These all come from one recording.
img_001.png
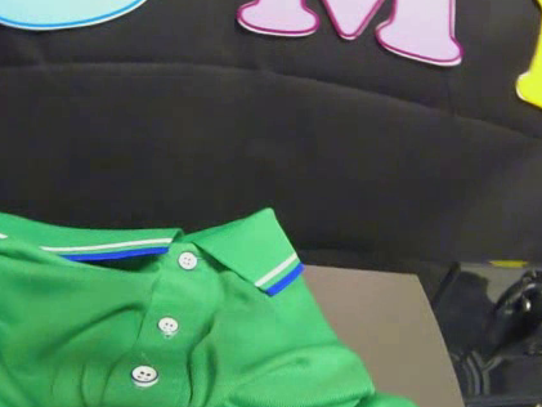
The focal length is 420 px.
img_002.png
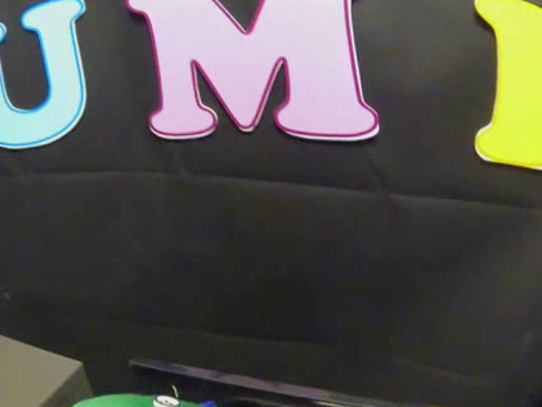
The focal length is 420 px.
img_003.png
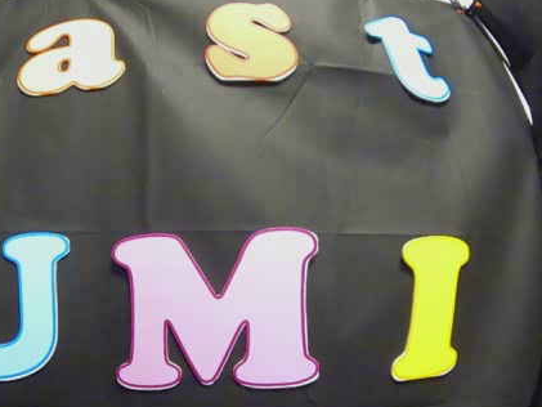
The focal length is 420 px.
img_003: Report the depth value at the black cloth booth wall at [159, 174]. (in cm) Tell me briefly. Roughly 72.7 centimeters.
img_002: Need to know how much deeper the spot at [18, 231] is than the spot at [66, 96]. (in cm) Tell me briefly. Looks like 11.2 centimeters.
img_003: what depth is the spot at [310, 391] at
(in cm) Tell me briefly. I'd say 67.3 centimeters.
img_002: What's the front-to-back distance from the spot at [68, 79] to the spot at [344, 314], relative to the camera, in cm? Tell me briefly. Estimated 11.4 centimeters.
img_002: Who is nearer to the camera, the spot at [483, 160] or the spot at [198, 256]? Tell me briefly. The spot at [483, 160] is the nearer one.
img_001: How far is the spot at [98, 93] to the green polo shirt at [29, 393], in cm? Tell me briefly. Around 55.8 centimeters, point to point.
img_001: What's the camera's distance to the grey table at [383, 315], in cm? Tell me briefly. 22.9 centimeters, roughly.
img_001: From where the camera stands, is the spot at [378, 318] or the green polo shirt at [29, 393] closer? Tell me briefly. Going with the green polo shirt at [29, 393].
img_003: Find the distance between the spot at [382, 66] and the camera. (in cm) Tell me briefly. That's 89.7 centimeters.
